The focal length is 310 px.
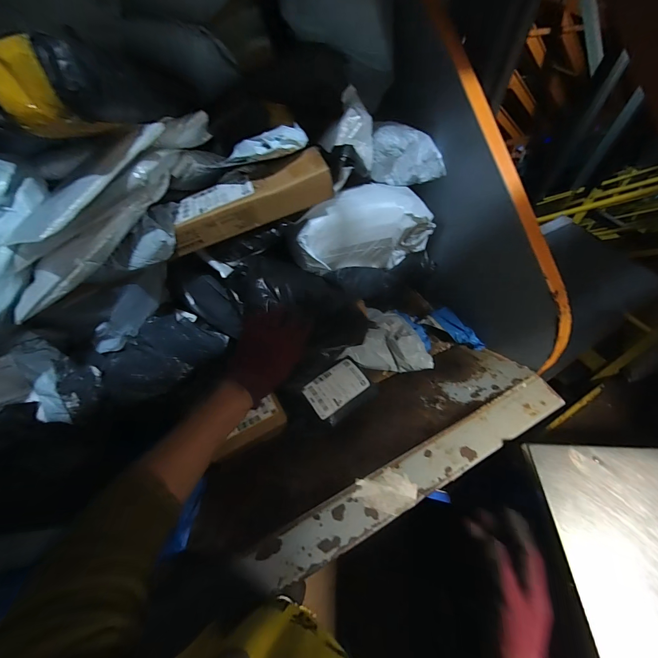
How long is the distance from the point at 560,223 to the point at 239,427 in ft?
4.440

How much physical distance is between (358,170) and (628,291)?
1283mm

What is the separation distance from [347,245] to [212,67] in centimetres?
32.7

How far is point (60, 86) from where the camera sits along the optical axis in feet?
0.787

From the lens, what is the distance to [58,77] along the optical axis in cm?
23.7

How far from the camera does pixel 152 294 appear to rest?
55.1 cm

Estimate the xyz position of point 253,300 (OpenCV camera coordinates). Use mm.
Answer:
(-123, -47, 511)

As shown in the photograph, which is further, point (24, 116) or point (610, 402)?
point (610, 402)

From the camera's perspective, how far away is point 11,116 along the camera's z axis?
25.1 cm

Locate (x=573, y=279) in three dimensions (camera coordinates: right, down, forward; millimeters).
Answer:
(1037, -208, 1326)

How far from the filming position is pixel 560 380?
1694mm

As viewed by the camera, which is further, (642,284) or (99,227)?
(642,284)

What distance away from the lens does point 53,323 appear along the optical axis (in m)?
0.496

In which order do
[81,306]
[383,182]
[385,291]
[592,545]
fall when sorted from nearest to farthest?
1. [592,545]
2. [81,306]
3. [383,182]
4. [385,291]

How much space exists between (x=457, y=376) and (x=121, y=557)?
604 millimetres

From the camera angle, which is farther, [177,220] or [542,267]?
[542,267]

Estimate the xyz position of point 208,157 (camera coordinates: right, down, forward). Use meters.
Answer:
(-0.194, -0.277, 0.505)

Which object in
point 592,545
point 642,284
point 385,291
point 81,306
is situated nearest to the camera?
point 592,545

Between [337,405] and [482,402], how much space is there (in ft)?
0.897

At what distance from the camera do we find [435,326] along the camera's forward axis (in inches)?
29.53

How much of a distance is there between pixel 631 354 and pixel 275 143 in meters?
1.709

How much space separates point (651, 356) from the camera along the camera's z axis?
1.333 metres

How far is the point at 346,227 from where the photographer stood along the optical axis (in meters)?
0.545
